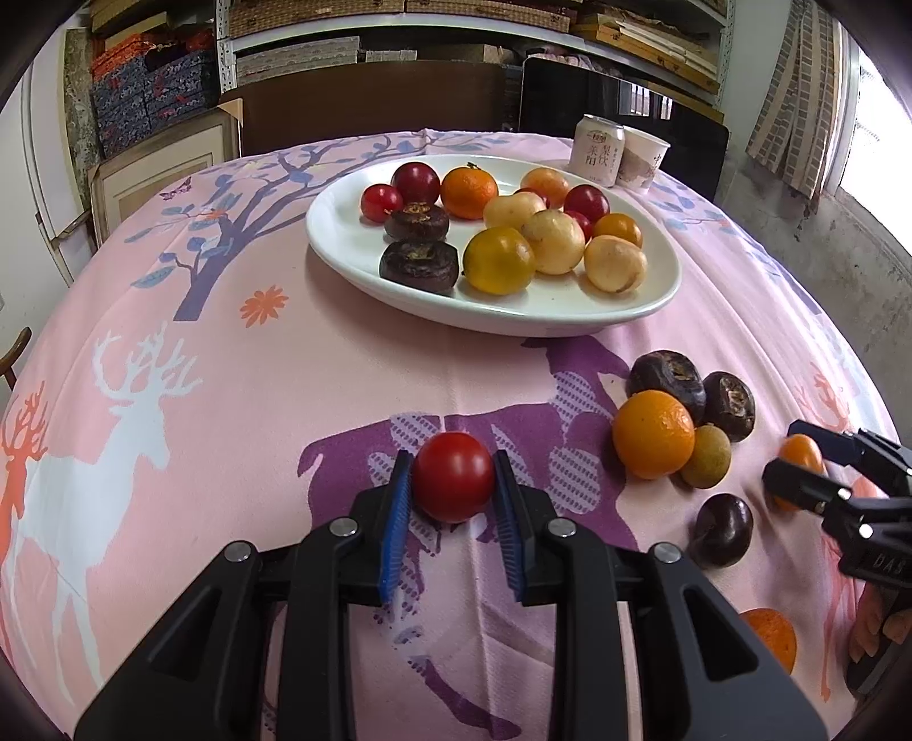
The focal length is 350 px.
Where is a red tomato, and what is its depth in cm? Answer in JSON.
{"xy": [454, 469], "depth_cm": 10.7}
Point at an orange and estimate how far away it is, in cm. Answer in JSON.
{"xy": [654, 428], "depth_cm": 11.6}
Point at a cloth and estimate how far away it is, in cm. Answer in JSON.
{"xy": [210, 392], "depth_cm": 14.6}
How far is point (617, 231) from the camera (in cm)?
20.2
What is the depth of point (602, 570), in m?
0.062
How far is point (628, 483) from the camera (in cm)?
13.1
